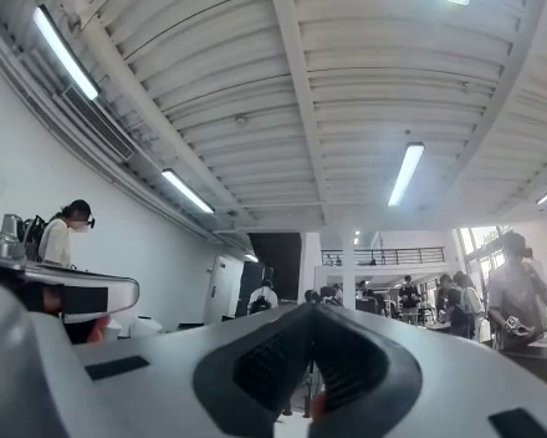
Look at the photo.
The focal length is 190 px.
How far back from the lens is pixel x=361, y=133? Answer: approx. 1.72 m
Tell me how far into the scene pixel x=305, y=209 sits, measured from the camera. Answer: approx. 3.48 m
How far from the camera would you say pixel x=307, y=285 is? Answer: approx. 3.73 m
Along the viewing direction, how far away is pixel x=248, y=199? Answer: approx. 3.40 m
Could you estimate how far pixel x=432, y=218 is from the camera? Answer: approx. 2.83 m
